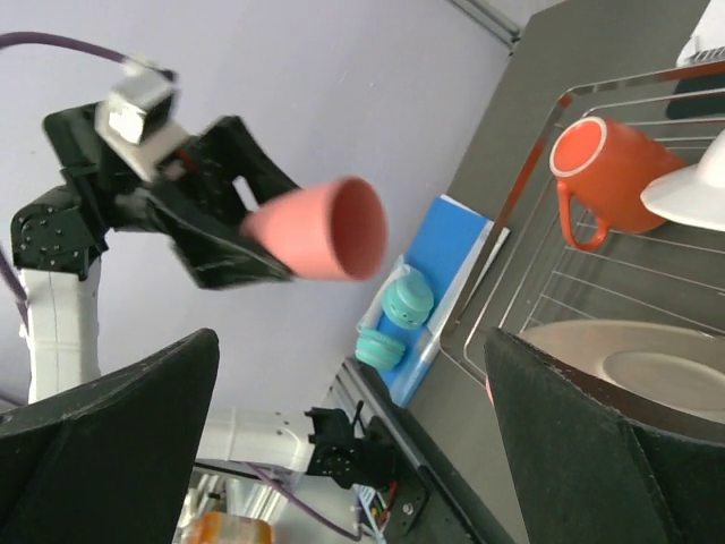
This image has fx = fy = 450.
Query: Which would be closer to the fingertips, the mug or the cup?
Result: The cup
